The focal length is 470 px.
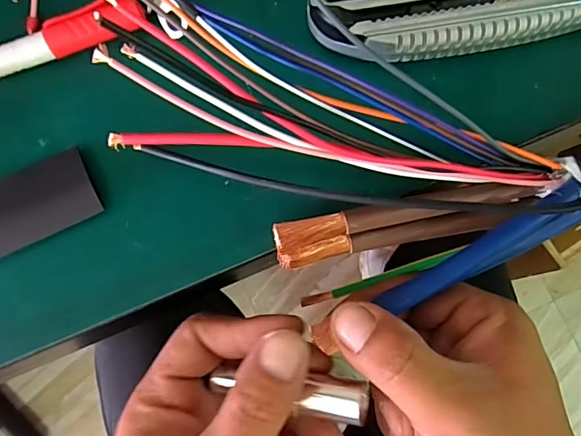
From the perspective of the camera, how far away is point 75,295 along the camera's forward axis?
18.3cm

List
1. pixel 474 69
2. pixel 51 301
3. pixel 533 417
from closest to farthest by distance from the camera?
pixel 533 417
pixel 51 301
pixel 474 69

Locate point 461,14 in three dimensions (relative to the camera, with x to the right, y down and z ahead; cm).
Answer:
(6.9, -8.1, 19.0)

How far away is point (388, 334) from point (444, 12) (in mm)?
129

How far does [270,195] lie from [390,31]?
0.080 metres

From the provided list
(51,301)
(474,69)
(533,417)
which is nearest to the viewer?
(533,417)

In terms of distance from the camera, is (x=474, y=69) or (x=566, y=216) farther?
(x=474, y=69)

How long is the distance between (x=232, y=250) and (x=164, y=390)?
6.1 cm

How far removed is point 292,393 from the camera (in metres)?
0.168

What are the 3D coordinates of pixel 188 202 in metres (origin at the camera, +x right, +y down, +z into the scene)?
(-0.040, -0.006, 0.192)

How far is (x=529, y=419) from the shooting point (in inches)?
6.19

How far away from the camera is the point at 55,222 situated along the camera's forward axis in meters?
0.183

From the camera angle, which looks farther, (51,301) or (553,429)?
(51,301)

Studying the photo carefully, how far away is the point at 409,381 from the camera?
0.157 m

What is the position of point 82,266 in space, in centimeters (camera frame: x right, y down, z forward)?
(-7.9, 1.9, 18.4)

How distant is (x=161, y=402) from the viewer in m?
0.182

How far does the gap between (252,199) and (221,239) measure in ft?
0.066

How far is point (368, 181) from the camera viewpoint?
195mm

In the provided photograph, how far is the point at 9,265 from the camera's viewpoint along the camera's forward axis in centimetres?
18.4

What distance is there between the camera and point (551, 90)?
0.673 ft

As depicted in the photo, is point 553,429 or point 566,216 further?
point 566,216

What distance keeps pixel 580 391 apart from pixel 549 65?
1.005m

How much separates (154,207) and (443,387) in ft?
0.419
